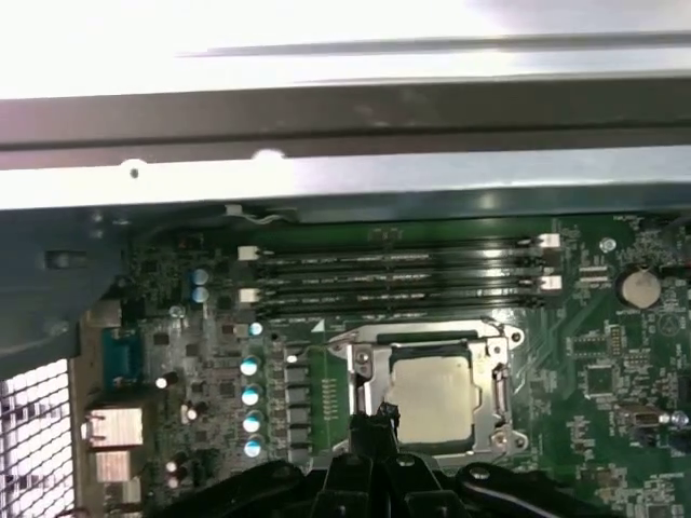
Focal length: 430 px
Input: Give me the depth of the surface at [31, 182]. In millimeters, please.
Output: 73 mm
Input: How far from the camera would you say the surface at [380, 303] is (millimeters)?
Output: 225 mm
Input: camera to the surface at [448, 194] distance pls
In millimeters, please.
Output: 79 mm
Input: Compare the surface at [663, 463] with the surface at [42, 307]: which one is closer to the camera?
Output: the surface at [42, 307]
Input: Say the depth of the surface at [348, 474]. In millimeters, please.
Output: 103 mm
Input: how far away is the surface at [540, 326] from the camera in this shot
In millimeters, please.
Output: 228 mm
